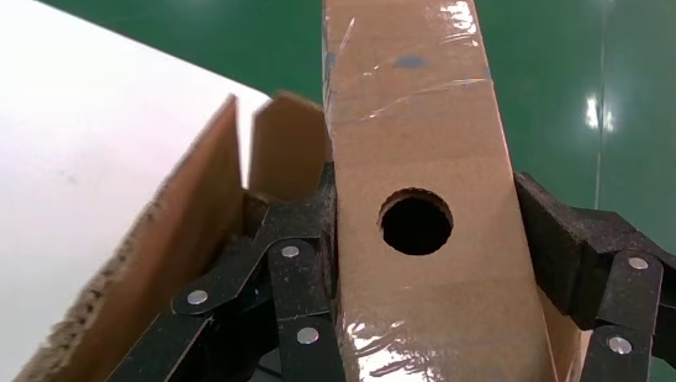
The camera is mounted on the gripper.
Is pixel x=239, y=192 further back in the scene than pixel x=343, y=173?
yes
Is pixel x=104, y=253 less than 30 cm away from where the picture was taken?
no
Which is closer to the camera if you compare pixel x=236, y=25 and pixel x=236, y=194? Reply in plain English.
Pixel x=236, y=194 is closest.
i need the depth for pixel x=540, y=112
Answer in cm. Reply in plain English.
67.4 cm from the camera.
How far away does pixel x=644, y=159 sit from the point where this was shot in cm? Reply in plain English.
Somewhere near 66.3 cm.
